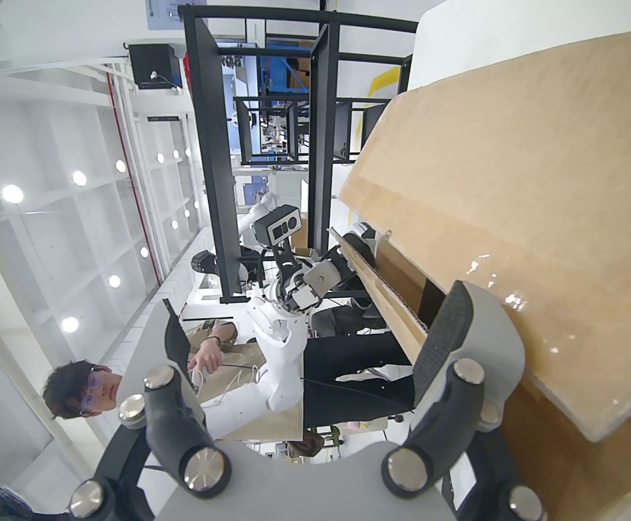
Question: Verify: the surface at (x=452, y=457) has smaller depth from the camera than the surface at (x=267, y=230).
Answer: yes

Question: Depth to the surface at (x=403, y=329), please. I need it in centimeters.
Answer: 16.2cm.

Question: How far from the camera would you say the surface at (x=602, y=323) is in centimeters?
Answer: I'd say 6.1cm.

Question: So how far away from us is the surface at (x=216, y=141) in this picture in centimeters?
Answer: I'd say 81.3cm.

